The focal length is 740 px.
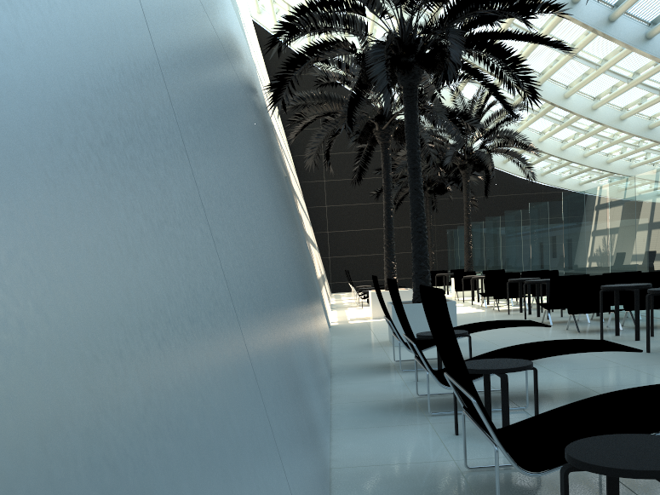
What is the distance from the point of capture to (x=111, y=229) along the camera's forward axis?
139 centimetres

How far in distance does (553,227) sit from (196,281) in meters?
18.5

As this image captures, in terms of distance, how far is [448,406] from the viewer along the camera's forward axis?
640 centimetres

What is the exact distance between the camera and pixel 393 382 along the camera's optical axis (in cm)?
792

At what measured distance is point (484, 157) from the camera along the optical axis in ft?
78.5

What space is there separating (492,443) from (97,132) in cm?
264

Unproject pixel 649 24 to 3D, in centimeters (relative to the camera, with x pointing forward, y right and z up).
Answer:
(1816, 747, 515)

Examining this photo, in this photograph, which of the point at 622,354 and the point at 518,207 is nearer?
the point at 622,354

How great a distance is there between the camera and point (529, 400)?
6477 millimetres

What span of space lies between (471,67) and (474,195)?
2435 cm

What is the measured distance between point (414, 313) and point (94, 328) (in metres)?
10.5

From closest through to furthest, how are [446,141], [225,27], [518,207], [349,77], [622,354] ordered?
1. [225,27]
2. [622,354]
3. [349,77]
4. [446,141]
5. [518,207]

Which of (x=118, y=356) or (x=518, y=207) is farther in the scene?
(x=518, y=207)

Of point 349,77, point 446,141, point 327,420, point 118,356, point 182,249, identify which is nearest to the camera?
point 118,356

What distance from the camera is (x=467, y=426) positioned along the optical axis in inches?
220

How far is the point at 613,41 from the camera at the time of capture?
59.7 feet

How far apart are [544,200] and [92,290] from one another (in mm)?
37239

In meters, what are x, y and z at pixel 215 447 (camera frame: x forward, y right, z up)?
(1.65, -0.26, -0.45)

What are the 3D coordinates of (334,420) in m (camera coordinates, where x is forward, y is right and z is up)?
(6.14, 0.03, -1.45)

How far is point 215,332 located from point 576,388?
5613 mm

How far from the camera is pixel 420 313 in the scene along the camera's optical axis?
37.5 ft

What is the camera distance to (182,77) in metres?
3.18
